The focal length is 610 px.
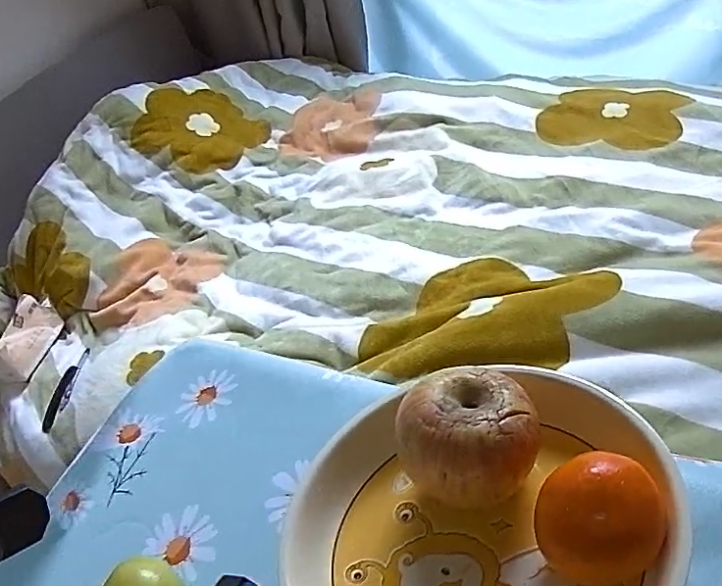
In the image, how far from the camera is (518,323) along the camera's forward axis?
0.633m

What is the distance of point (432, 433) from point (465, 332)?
39.7cm

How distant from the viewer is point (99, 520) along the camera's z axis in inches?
15.61

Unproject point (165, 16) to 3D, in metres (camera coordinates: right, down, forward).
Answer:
(-0.617, -0.828, 1.593)

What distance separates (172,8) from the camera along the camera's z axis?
63.28 inches

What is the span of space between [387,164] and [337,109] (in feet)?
1.114

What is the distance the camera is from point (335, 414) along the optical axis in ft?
1.300

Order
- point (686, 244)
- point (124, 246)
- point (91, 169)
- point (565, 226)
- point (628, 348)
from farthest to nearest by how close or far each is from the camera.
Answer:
point (91, 169)
point (124, 246)
point (565, 226)
point (686, 244)
point (628, 348)

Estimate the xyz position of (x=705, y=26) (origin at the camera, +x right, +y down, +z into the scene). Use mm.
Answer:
(756, -686, 1174)

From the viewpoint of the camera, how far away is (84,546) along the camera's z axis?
1.255 feet

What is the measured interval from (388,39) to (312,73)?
10.63 inches

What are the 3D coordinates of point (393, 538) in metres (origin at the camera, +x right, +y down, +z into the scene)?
(0.014, 0.129, 0.300)

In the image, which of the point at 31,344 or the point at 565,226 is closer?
the point at 565,226

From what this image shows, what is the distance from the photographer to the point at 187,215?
3.761 feet

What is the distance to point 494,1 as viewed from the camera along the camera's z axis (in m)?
1.408

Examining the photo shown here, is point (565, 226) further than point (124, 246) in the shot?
No

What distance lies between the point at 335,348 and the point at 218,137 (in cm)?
73.8

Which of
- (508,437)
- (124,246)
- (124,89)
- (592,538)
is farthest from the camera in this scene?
(124,89)

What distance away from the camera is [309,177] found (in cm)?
114.9

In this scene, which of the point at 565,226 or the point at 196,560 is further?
the point at 565,226

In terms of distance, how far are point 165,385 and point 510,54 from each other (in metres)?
1.322

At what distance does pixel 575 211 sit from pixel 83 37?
1397mm

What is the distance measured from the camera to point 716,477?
269 millimetres
